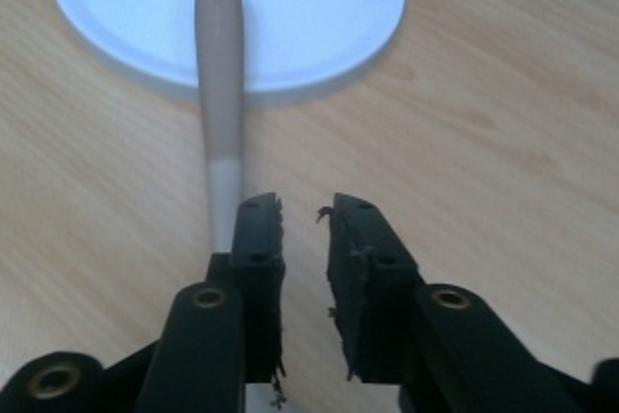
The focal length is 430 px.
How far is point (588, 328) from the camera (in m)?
0.184
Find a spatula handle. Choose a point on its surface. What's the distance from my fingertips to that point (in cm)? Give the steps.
Where the fingertips would meet: pixel (295, 237), depth ≈ 11.2 cm
Spatula handle: pixel (221, 84), depth ≈ 19.7 cm
Ahead = object depth − fingertip depth = 19.7 − 11.2 = 8.5 cm
Right of the fingertips ≈ -2.7 cm
Down from the fingertips ≈ -6.5 cm
Total distance = √(ahead² + right² + down²) = √(8.5² + (-2.7)² + (-6.5)²) = 11.0 cm
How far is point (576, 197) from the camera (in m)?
0.215
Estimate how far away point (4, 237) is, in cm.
17.5
